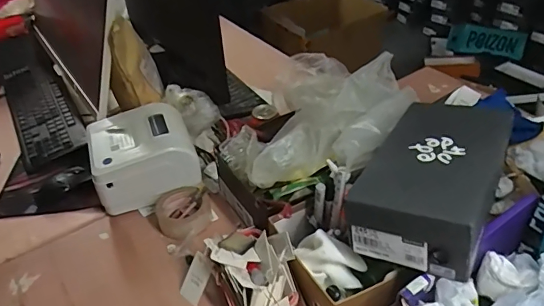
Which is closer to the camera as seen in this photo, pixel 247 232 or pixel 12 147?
pixel 247 232

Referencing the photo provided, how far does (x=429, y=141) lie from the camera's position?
66.9 cm

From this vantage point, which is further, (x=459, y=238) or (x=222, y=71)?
(x=222, y=71)

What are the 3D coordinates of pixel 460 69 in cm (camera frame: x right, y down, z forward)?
(97.0, -43.0, 233.8)

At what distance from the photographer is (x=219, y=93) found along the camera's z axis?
116.8 cm

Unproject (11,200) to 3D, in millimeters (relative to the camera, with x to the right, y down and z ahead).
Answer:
(-523, 95, 910)

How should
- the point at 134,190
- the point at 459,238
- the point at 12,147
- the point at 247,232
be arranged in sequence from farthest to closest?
the point at 12,147 > the point at 134,190 > the point at 247,232 > the point at 459,238

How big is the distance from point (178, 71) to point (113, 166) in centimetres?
35.8

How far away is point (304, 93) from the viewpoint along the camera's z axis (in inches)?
35.71

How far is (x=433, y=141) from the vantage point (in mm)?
667

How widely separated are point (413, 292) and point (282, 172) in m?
0.293

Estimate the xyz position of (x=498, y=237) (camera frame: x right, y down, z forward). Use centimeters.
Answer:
(32.5, 12.2, 65.3)

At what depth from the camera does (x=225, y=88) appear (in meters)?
1.157

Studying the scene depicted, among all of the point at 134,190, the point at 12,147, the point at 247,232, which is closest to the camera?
the point at 247,232

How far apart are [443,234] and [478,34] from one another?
7.300 ft

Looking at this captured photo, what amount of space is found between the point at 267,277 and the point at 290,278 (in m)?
0.038

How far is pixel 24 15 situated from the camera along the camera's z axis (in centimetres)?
118.7

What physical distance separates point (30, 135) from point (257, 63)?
54.8 centimetres

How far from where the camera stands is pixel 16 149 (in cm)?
100.4

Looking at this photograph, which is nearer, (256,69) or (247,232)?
(247,232)

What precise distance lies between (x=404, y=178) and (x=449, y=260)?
0.124 meters

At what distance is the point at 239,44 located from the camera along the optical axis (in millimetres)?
1108

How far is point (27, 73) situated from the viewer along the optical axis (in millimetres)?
1172
